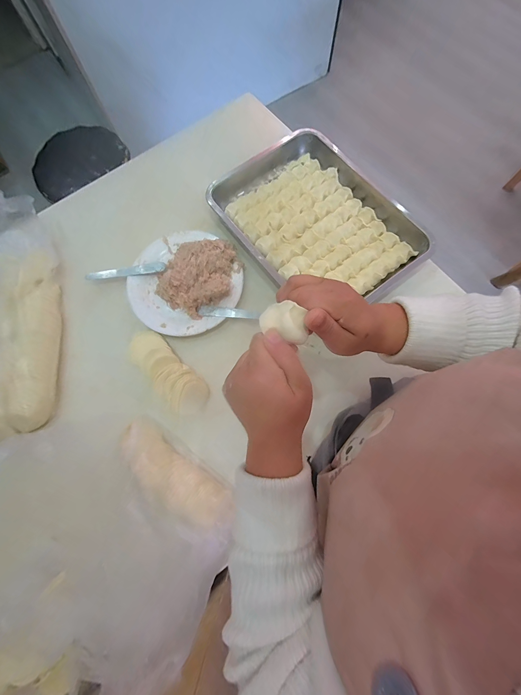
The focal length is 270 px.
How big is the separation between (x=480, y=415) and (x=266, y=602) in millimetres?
225

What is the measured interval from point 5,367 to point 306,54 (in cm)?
223.6

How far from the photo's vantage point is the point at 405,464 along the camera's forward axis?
8.07 inches

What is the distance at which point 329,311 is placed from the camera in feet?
0.78

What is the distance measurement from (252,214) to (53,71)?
2.26m

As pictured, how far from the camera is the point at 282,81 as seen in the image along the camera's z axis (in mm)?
1696

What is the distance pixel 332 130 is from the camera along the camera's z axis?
158.7cm

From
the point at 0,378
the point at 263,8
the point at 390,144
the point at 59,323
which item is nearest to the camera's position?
the point at 0,378

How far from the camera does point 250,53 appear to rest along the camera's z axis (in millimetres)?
1480

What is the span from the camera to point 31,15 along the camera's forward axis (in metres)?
1.59

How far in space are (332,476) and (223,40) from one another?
2061 mm

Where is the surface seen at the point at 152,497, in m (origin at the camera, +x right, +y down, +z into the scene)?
(-0.156, 0.218, 0.394)

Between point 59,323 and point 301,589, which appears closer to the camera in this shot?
point 301,589

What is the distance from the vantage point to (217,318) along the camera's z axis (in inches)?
20.36

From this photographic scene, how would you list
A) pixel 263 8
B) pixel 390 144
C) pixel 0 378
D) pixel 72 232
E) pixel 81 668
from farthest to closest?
pixel 390 144
pixel 263 8
pixel 72 232
pixel 0 378
pixel 81 668

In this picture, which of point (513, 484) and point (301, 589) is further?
point (301, 589)

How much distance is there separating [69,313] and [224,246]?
334mm

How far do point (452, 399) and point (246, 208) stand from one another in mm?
512

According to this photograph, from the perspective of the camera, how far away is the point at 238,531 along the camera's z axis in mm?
247

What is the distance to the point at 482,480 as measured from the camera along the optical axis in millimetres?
169

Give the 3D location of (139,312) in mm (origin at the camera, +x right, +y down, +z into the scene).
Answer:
(-235, -68, 526)

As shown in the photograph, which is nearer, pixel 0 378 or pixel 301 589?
pixel 301 589

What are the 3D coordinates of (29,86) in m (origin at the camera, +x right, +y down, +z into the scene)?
(-1.473, -1.670, 1.735)
